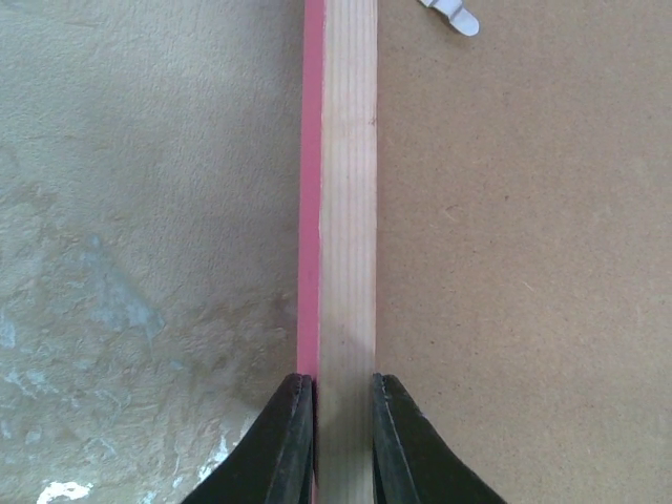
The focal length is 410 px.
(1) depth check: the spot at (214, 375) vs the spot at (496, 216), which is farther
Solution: the spot at (496, 216)
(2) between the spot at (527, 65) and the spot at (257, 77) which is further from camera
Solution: the spot at (527, 65)
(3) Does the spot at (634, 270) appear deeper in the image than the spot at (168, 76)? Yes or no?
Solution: yes
